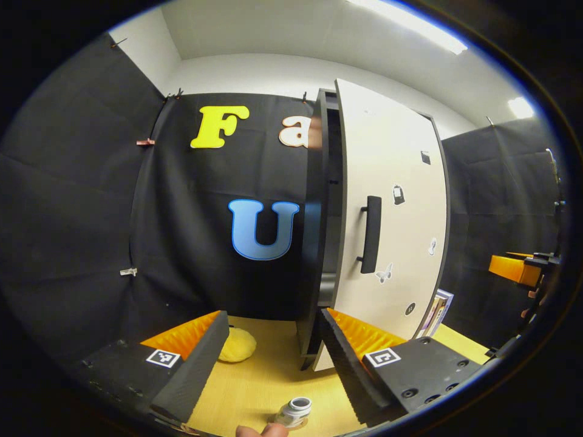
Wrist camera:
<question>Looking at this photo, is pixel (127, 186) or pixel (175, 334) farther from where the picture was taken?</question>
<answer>Pixel (127, 186)</answer>
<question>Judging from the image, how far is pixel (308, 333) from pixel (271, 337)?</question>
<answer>Roughly 0.370 m</answer>
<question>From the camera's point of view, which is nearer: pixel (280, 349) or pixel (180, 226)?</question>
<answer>Pixel (280, 349)</answer>
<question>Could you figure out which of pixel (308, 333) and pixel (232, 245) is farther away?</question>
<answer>Pixel (232, 245)</answer>
